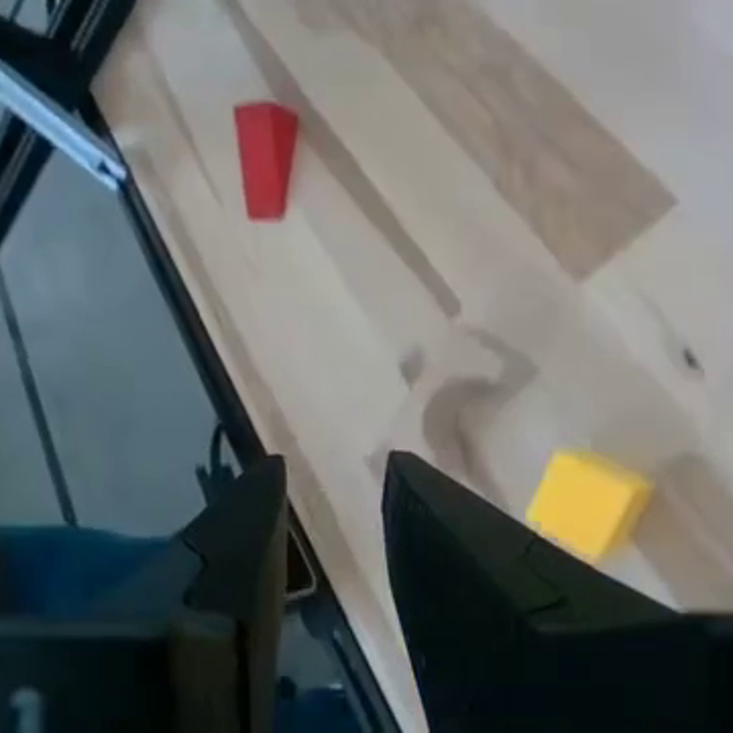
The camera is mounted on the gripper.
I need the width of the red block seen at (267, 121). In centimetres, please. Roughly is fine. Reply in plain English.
From the image, the width of the red block seen at (267, 121) is estimated at 3 cm.
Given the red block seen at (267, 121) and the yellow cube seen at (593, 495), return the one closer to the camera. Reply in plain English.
The nearer to the camera, of the red block seen at (267, 121) and the yellow cube seen at (593, 495), is the yellow cube.
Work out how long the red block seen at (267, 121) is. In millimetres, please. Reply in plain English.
The estimated length of the red block seen at (267, 121) is 64 mm.
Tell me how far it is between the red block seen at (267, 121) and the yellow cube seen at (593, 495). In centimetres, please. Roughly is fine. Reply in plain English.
Going straight from the red block seen at (267, 121) to the yellow cube seen at (593, 495) covers 26 cm.
